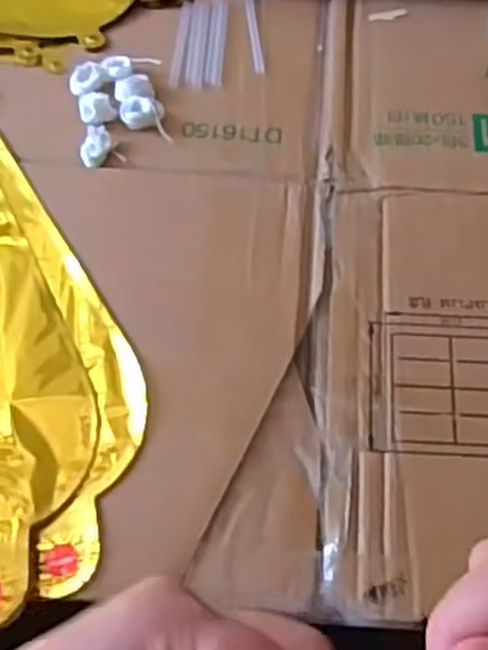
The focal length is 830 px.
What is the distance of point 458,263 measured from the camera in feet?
1.544

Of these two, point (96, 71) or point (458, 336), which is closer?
point (458, 336)

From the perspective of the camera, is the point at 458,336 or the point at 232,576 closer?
the point at 232,576

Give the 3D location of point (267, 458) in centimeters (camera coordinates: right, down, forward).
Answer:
(1.3, 6.8, 42.8)

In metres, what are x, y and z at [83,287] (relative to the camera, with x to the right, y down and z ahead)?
(-0.089, -0.022, 0.473)

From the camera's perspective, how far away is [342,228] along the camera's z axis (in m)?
0.486

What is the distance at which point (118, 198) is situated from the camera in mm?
506

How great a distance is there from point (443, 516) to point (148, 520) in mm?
145

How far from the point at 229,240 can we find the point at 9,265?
12.5 centimetres

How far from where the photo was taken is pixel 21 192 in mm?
505

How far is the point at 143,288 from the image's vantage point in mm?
472

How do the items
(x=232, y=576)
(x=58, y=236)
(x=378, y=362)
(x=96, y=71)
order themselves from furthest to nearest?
(x=96, y=71), (x=58, y=236), (x=378, y=362), (x=232, y=576)

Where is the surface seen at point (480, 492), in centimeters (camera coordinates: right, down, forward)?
(11.9, 8.4, 41.2)

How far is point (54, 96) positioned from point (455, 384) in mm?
320

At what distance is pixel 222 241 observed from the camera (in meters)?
0.487

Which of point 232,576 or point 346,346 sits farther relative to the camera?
point 346,346

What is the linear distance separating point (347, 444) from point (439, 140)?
0.214 metres

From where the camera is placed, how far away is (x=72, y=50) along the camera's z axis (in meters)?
0.570

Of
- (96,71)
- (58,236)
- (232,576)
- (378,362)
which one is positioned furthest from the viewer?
(96,71)

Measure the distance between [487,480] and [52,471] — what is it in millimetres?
216

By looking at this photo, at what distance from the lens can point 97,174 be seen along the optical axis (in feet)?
1.689

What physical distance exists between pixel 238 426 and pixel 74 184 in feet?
0.613

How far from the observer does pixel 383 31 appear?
570mm
